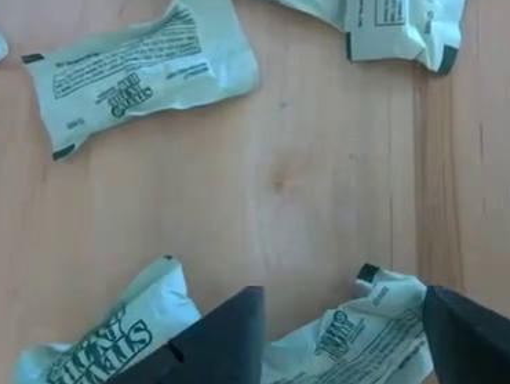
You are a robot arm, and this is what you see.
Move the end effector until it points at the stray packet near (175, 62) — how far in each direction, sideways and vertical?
The offset is 4.5 centimeters left and 5.7 centimeters up.
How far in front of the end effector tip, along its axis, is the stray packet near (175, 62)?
Approx. 2.5 centimeters.
